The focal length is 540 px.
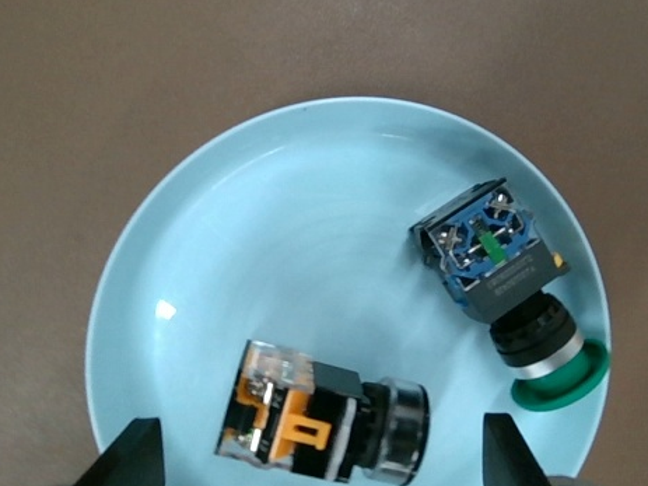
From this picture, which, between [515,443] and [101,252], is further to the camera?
[101,252]

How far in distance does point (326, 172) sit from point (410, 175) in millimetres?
32

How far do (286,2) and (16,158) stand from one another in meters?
0.11

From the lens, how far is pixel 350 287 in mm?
207

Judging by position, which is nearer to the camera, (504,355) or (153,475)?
(153,475)

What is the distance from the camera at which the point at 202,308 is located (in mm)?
204

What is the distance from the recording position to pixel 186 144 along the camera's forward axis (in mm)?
201

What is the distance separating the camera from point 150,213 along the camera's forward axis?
0.18 meters

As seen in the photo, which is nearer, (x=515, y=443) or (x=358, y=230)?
(x=515, y=443)

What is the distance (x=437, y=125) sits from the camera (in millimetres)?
189

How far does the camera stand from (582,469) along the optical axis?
0.22m

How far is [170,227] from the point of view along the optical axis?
0.645ft

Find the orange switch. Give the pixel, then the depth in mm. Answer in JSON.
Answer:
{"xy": [322, 411], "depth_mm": 175}

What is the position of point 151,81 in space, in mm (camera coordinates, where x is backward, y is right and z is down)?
(-198, -62, -59)

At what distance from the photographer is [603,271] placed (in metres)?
0.21

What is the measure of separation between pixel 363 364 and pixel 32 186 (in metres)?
0.14

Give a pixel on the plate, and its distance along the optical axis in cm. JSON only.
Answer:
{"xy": [314, 216], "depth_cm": 20.3}

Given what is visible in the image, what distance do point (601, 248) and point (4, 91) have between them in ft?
0.76

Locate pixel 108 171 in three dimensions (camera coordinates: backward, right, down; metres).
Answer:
(-0.201, -0.078, -0.026)
